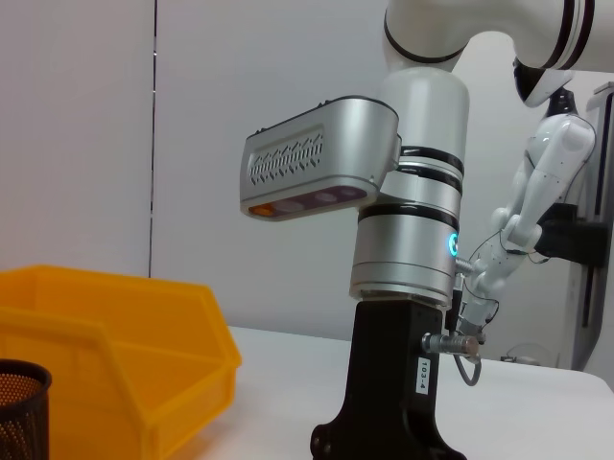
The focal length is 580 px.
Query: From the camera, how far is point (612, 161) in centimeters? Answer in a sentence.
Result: From the look of it, point (612, 161) is 184 centimeters from the camera.
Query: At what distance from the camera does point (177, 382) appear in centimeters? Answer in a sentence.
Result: The camera sees point (177, 382) at a depth of 49 centimeters.
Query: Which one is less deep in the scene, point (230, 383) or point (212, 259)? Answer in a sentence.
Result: Between point (230, 383) and point (212, 259), the one that comes first in depth is point (230, 383).
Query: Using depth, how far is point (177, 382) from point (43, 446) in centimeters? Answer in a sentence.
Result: The distance separating point (177, 382) and point (43, 446) is roughly 19 centimeters.
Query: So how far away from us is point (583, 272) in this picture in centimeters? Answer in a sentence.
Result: Seen from the camera, point (583, 272) lies at a depth of 190 centimeters.
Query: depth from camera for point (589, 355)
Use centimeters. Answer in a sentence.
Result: The estimated depth of point (589, 355) from the camera is 191 centimeters.
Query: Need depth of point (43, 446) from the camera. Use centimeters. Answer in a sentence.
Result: The picture puts point (43, 446) at a depth of 31 centimeters.
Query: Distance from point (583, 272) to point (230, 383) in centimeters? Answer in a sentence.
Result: The estimated distance from point (583, 272) to point (230, 383) is 172 centimeters.
